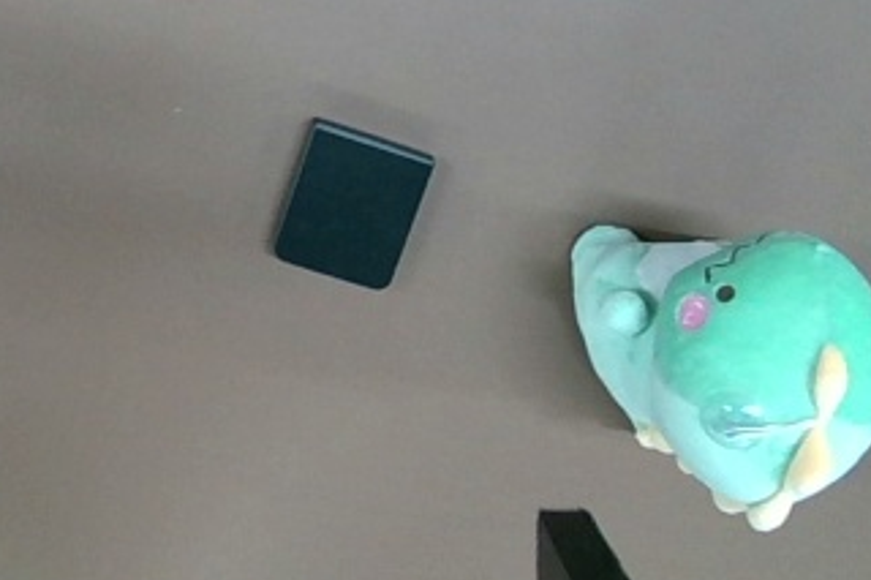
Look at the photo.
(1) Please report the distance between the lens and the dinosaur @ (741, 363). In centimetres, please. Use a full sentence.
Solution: The camera sees the dinosaur @ (741, 363) at a depth of 45.2 centimetres.
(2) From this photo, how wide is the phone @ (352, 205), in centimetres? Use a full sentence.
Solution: The span of the phone @ (352, 205) from edge to edge is 7.4 centimetres.
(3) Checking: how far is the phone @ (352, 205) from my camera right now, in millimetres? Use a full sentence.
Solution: The estimated depth of the phone @ (352, 205) from the camera is 598 millimetres.
